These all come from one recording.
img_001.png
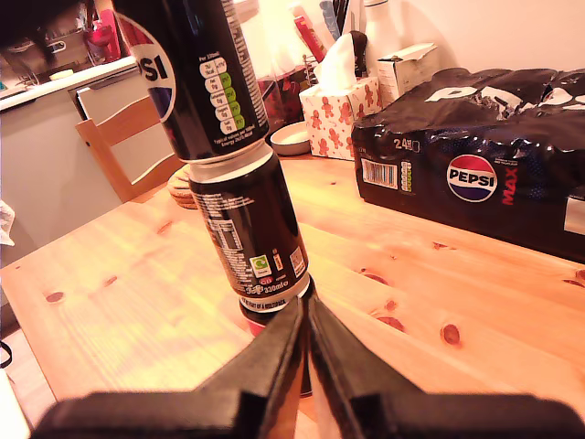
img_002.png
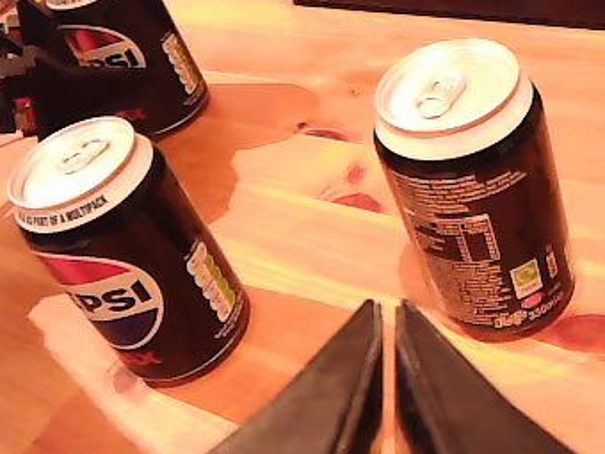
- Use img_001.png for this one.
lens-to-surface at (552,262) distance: 43 centimeters
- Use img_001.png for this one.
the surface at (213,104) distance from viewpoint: 22 centimeters
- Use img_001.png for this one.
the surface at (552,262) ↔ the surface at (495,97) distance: 23 centimeters
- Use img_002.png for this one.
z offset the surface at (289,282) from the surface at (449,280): 9 centimeters
